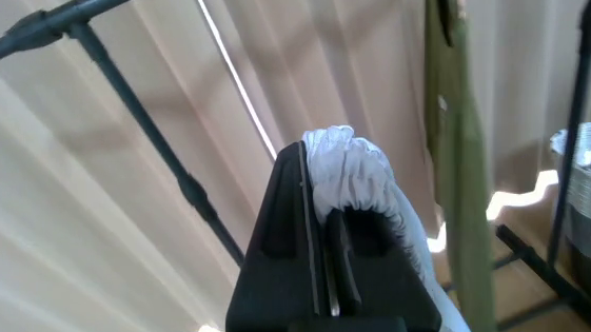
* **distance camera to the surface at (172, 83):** 0.764 m.
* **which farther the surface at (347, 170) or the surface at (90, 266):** The surface at (90, 266).
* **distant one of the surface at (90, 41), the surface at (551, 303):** The surface at (551, 303).
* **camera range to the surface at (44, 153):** 0.745 m.
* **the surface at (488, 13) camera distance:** 0.849 m.
